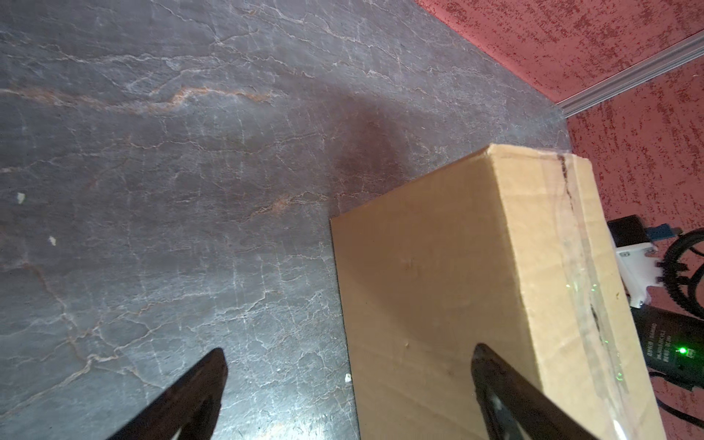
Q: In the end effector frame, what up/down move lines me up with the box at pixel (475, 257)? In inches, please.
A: Up 0.6 in
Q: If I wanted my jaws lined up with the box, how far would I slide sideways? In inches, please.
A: Right 2.5 in
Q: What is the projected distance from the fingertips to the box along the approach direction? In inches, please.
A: Approximately 1.6 in
